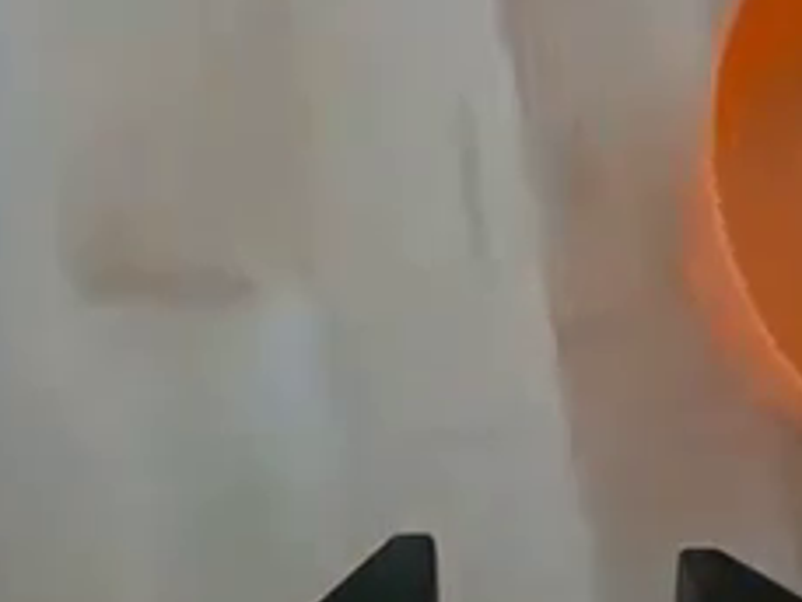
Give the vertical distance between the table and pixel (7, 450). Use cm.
0.0
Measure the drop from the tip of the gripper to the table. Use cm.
11.3
